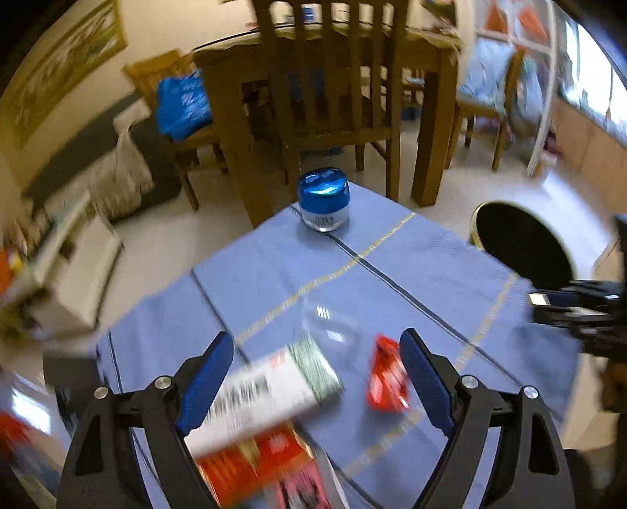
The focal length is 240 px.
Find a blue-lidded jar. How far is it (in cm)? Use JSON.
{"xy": [323, 188], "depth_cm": 25.7}
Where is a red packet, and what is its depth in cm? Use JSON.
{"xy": [386, 394], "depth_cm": 13.3}
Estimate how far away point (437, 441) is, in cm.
13.4
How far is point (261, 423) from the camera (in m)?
0.13
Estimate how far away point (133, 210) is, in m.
1.21
